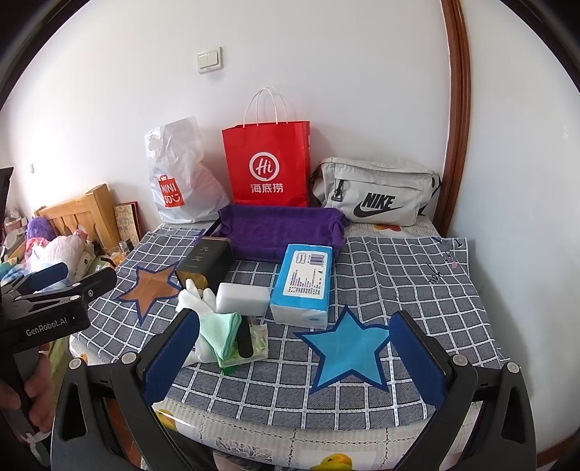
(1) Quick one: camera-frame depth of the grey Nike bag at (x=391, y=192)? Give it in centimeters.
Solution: Its depth is about 56 cm.
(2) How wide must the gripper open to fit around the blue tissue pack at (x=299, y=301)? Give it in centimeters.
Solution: Maybe 9 cm.
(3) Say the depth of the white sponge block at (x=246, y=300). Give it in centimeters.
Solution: It's about 33 cm away.
